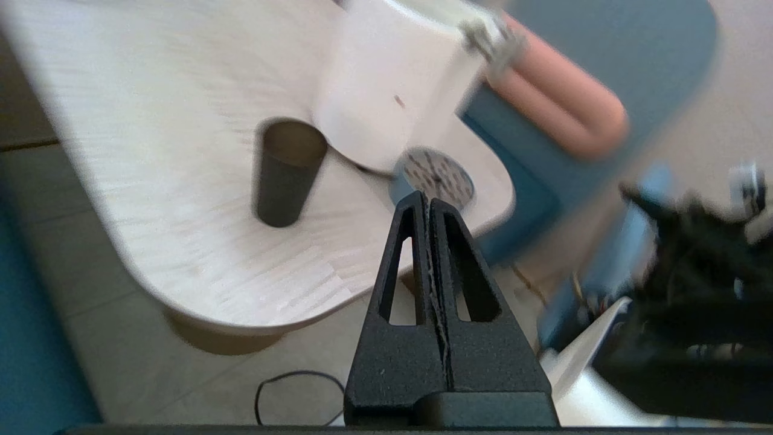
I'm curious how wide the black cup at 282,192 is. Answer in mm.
67 millimeters.

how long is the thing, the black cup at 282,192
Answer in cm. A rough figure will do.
13 centimeters.

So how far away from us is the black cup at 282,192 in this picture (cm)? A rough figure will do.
44 centimeters.

